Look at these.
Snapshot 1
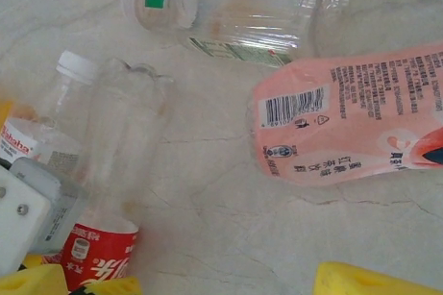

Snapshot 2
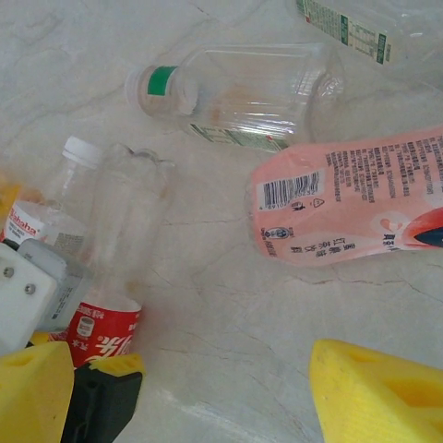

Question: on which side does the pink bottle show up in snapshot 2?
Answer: right

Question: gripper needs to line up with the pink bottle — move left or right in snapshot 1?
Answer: right

